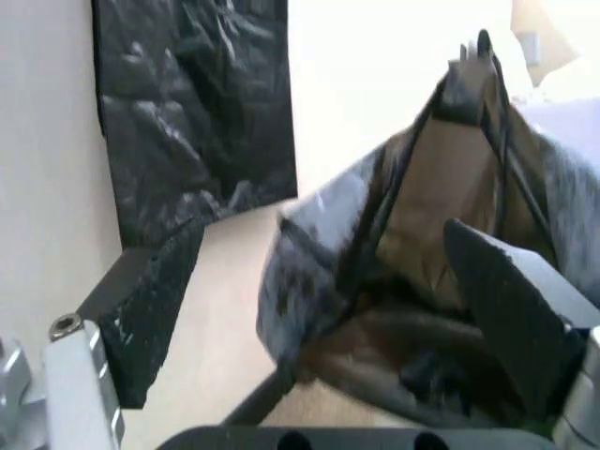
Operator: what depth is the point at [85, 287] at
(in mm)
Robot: The camera is 382 millimetres from the point at [85, 287].
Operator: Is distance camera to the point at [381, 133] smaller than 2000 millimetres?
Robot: Yes.
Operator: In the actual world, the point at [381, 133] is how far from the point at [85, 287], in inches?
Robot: I'd say 35.8 inches.
